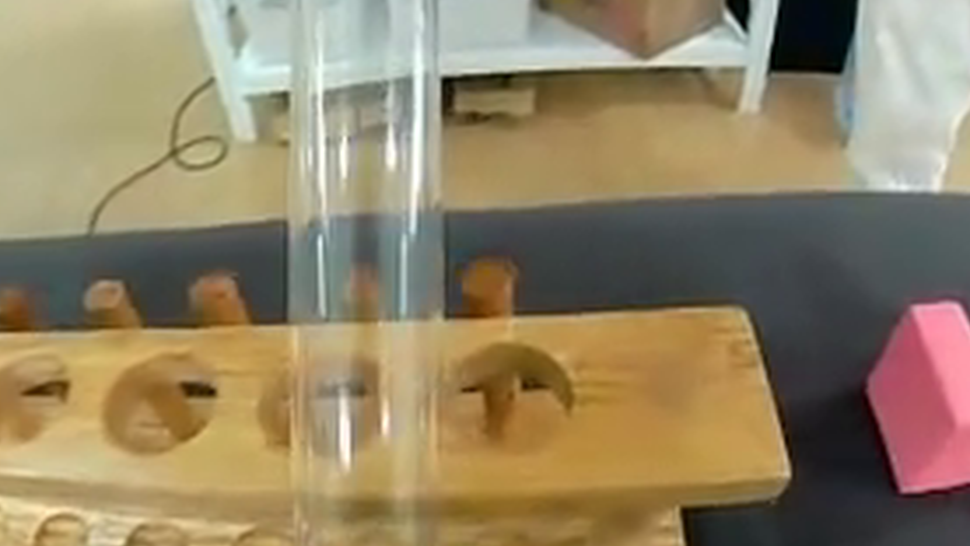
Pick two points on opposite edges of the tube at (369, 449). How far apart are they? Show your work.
Real size ≈ 2.0 cm
Endpoints: (292, 449), (432, 449)
Size in pixels = 432 − 292 = 140 px
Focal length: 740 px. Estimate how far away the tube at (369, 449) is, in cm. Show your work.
Distance from the camera = focal length × real size ÷ size in pixels = 740 × 2.0 ÷ 140 = 10.6 cm
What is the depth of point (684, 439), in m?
0.107
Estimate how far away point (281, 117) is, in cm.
161.9
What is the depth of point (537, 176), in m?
1.399
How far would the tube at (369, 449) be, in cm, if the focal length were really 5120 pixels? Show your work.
Distance from the camera = focal length × real size ÷ size in pixels = 5120 × 2.0 ÷ 140 = 73.1 cm
